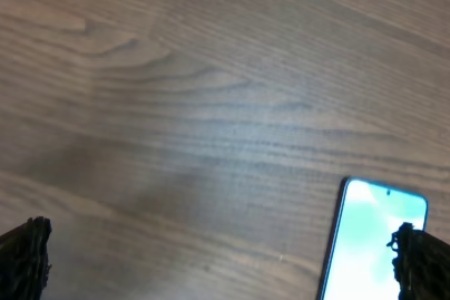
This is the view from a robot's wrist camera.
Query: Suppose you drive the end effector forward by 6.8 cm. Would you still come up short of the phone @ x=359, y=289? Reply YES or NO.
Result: YES
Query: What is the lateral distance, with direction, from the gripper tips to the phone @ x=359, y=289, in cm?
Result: 10.3 cm right.
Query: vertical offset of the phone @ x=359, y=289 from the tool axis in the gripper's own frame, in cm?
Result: 17.2 cm down.
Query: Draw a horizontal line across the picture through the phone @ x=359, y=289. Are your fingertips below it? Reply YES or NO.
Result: NO.
